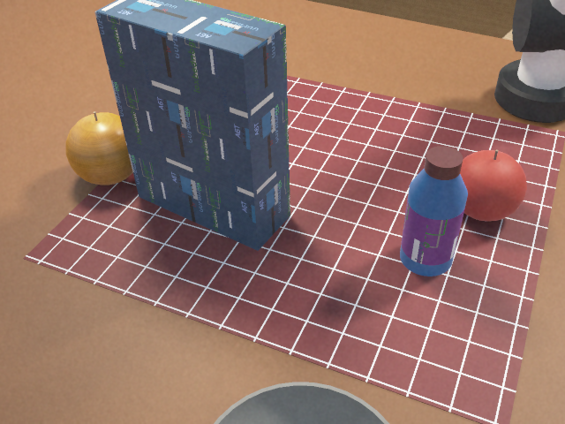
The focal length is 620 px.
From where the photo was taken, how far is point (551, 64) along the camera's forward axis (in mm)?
729

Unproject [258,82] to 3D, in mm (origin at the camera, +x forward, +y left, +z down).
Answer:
(501, 20, -104)

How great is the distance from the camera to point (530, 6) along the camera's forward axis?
693 millimetres

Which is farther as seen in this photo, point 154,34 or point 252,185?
point 252,185

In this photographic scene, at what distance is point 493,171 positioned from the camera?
59.2cm

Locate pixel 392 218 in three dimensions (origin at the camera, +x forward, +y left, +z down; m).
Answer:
(0.641, -0.112, 0.007)

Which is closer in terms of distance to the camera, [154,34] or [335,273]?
[154,34]

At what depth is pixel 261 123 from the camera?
20.81 inches

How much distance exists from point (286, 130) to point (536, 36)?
1.081ft

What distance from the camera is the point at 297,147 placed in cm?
73.6

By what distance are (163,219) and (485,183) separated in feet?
1.056

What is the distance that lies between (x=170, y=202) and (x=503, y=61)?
52.0 cm

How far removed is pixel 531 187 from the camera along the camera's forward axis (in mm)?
671

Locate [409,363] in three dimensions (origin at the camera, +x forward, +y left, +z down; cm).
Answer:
(51.2, -10.4, 12.4)

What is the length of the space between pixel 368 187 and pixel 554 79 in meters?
0.270

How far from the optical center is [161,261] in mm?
604

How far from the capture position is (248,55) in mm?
475

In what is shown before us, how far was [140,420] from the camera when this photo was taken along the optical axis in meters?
0.481

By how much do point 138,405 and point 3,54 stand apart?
0.657 metres

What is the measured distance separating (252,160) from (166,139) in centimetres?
9.9
